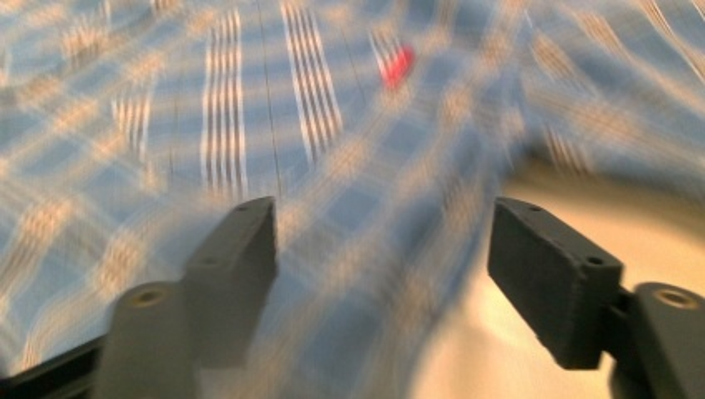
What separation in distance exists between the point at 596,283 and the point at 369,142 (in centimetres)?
15.4

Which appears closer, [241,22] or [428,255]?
[428,255]

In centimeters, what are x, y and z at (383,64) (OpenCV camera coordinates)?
(2.1, -9.1, 24.4)

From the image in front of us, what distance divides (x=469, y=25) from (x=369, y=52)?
0.243 feet

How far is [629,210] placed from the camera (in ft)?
0.607

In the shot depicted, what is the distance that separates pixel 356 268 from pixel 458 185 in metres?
0.070

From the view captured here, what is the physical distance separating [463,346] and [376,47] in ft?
0.658

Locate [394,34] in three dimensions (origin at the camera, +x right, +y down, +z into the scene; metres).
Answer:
(0.031, -0.119, 0.261)

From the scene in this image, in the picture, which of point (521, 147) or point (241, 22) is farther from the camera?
point (241, 22)

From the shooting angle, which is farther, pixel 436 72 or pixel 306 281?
pixel 436 72

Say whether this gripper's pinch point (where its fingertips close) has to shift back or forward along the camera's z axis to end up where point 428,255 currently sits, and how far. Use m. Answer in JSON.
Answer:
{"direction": "forward", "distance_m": 0.057}

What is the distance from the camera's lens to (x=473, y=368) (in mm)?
144

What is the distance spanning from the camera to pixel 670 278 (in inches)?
6.53

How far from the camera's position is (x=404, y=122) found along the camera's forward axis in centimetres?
21.5

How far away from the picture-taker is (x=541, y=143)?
0.204 metres

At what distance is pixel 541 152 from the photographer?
0.665 feet

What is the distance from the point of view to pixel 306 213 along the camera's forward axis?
0.183 meters

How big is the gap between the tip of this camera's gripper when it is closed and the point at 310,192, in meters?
0.085

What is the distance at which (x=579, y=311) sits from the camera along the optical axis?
67 mm

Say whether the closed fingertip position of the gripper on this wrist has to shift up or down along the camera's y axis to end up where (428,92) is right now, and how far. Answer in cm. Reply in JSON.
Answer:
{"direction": "up", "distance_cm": 7.4}

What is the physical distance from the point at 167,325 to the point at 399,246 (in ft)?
0.408

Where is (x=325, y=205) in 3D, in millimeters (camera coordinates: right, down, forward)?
(-14, 3, 186)

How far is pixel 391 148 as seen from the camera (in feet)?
0.671

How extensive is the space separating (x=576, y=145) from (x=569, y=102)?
32mm

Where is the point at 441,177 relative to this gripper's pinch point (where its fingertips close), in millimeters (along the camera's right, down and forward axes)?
(39, -18, 80)
